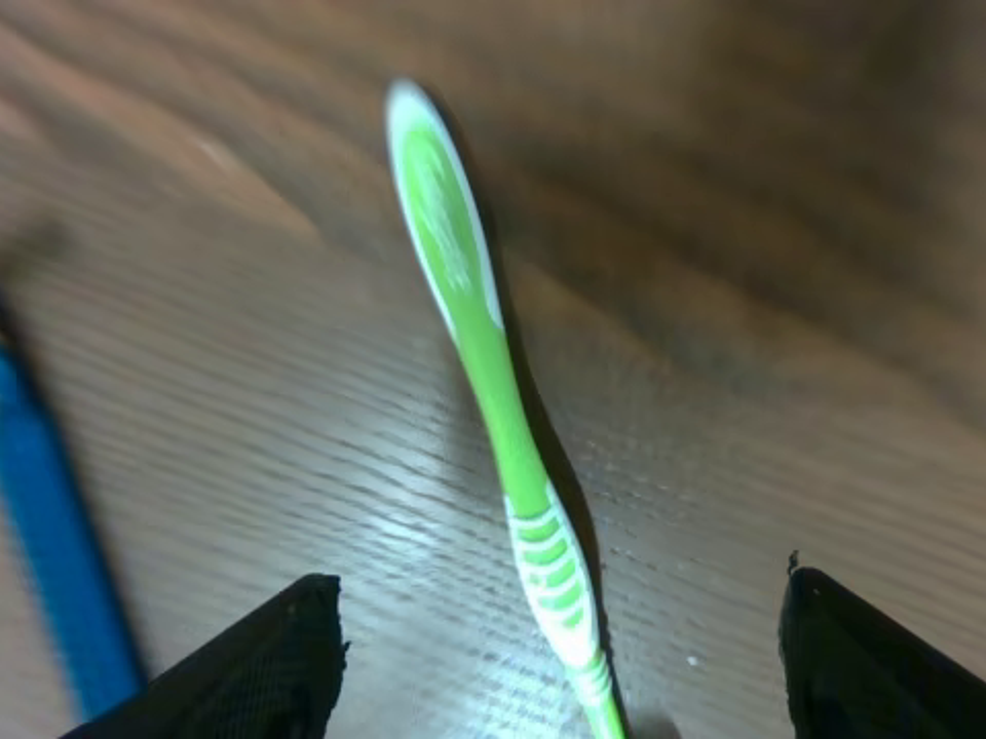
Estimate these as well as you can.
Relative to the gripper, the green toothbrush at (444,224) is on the left.
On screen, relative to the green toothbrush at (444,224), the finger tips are lower.
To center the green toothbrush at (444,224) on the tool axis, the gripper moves 20 millimeters to the left and 39 millimeters up.
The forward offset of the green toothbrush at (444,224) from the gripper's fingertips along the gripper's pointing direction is 65 millimeters.
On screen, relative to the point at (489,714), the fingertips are higher.
